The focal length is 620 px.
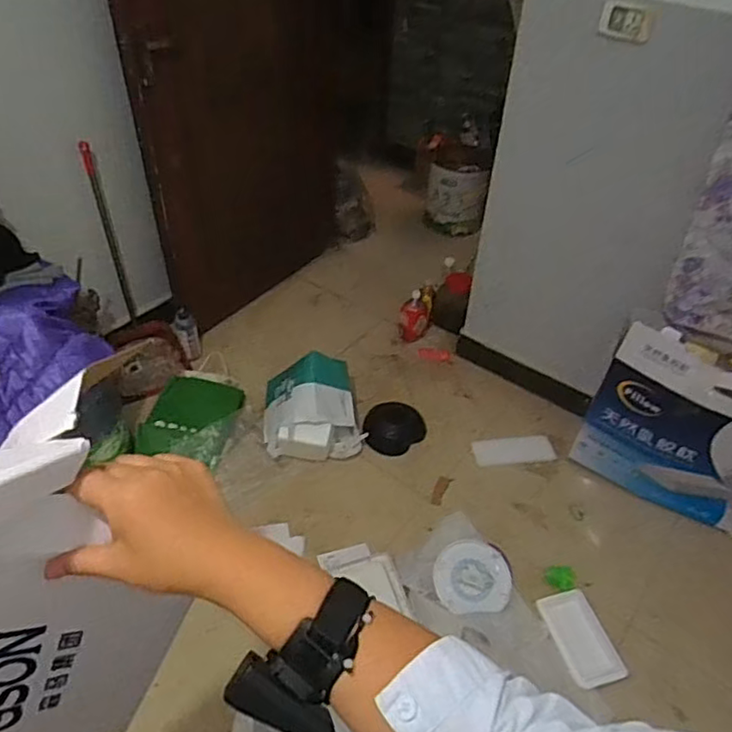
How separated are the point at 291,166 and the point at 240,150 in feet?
0.650

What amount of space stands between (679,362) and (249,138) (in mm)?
1493

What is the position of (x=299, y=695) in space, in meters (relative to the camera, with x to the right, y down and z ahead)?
(-0.042, 0.206, 0.386)

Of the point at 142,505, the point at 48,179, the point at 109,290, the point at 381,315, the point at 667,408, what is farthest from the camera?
the point at 381,315

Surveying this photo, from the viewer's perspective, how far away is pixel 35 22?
1.428m

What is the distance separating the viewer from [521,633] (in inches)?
51.15

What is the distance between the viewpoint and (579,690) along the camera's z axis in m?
1.303

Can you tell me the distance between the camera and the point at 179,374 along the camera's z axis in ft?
6.103

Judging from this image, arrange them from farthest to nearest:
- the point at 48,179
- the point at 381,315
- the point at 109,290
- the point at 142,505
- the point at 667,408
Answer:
the point at 381,315
the point at 109,290
the point at 48,179
the point at 667,408
the point at 142,505

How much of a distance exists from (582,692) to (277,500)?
2.724ft

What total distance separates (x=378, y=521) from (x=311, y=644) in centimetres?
125.4

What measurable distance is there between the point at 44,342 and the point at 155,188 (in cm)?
57.1

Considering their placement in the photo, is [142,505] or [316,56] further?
[316,56]

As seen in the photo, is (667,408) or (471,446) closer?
(667,408)

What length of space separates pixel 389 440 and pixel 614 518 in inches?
24.85

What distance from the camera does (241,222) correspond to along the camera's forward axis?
2.163 metres

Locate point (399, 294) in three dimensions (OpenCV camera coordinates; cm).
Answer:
(10.9, -23.6, 203.4)

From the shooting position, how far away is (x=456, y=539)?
1.509 meters

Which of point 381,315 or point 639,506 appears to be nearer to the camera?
point 639,506

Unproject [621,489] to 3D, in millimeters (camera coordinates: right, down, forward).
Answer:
(689, 332, 1665)

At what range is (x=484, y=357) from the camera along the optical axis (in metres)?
1.995

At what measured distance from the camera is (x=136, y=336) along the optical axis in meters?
1.904

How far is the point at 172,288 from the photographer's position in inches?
73.28
